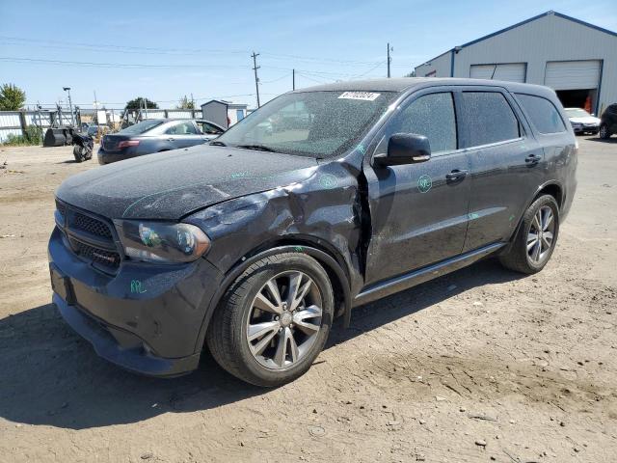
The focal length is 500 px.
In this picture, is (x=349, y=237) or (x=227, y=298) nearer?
(x=227, y=298)

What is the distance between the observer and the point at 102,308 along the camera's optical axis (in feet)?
8.59

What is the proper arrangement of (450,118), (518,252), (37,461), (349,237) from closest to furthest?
(37,461), (349,237), (450,118), (518,252)

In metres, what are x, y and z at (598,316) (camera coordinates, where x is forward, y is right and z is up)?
(3.95, 2.30, -0.68)

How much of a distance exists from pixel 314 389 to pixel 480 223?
200cm

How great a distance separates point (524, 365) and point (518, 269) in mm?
1791

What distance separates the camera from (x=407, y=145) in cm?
308

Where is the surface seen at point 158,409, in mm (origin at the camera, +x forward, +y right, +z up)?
(2760, -833, -988)

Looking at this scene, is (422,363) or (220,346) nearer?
(220,346)

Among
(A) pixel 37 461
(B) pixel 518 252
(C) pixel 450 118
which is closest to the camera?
(A) pixel 37 461

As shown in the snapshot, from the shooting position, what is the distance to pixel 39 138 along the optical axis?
32344 millimetres

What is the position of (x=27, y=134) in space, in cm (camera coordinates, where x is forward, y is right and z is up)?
(3256, -1842, 635)

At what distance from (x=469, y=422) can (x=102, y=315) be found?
204 cm

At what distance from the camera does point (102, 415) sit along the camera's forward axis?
8.86ft

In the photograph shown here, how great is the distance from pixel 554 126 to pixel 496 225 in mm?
1514

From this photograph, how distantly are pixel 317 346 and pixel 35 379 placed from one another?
173 centimetres

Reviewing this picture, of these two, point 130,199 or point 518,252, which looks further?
point 518,252

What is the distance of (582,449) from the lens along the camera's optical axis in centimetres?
244

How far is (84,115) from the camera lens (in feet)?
165

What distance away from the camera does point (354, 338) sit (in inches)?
142

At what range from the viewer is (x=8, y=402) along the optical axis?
111 inches

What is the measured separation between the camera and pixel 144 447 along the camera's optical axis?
8.06 ft

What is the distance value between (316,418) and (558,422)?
1294 mm
